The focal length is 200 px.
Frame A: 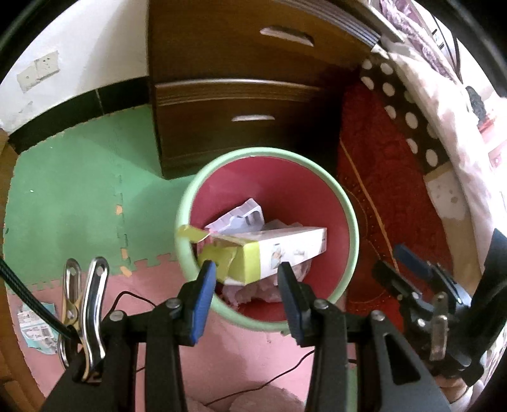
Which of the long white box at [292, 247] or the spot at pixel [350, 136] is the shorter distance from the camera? the long white box at [292, 247]
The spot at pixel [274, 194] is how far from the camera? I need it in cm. approx. 36.2cm
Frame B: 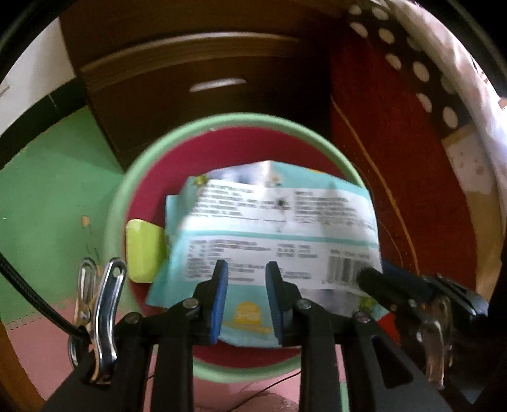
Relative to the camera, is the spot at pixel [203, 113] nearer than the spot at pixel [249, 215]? no
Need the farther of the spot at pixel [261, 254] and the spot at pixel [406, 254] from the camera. the spot at pixel [406, 254]
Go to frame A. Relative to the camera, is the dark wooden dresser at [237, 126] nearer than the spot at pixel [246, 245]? no
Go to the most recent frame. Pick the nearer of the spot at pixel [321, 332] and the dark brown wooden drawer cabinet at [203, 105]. the spot at pixel [321, 332]
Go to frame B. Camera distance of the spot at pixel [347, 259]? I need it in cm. approx. 13.1cm
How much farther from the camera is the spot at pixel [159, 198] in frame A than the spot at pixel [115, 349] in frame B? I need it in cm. 41.3cm
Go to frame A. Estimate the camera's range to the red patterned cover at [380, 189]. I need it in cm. approx. 34.7cm
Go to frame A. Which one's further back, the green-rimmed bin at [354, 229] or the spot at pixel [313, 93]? the spot at pixel [313, 93]
